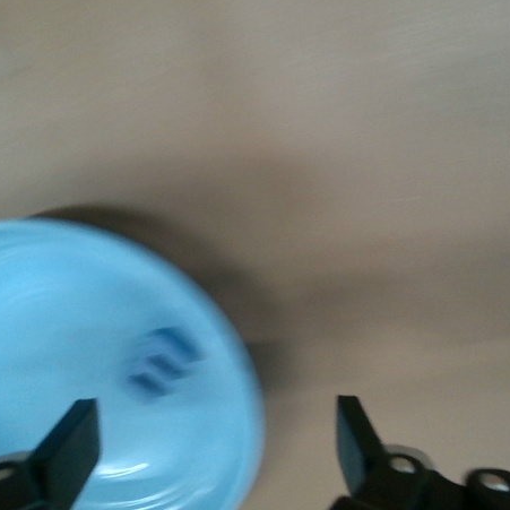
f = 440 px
Where do I need to move, side to side and up and down, to be pointing at the blue plate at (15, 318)?
=> Left by 4.2 inches, up by 0.8 inches.
After going 0.95 inches forward, am I still short of the blue plate? Write 1 for yes and 0 for no.
=> 1
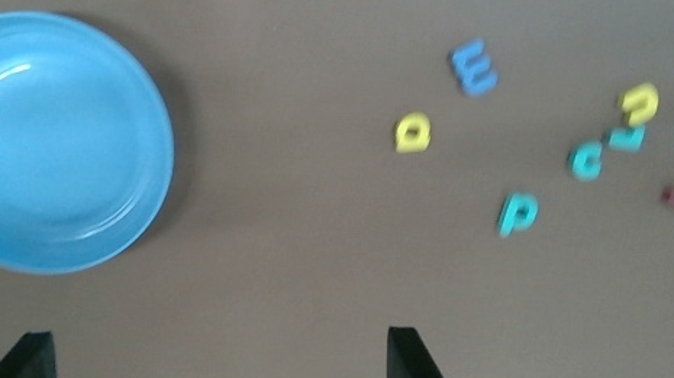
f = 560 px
Where do I need to move, side to side and up and down, to be pointing at the blue plate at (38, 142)?
=> Left by 6.3 inches, up by 1.1 inches.
After going 16 inches forward, am I still short of the blue plate? Write 1 for yes and 0 for no.
=> 0
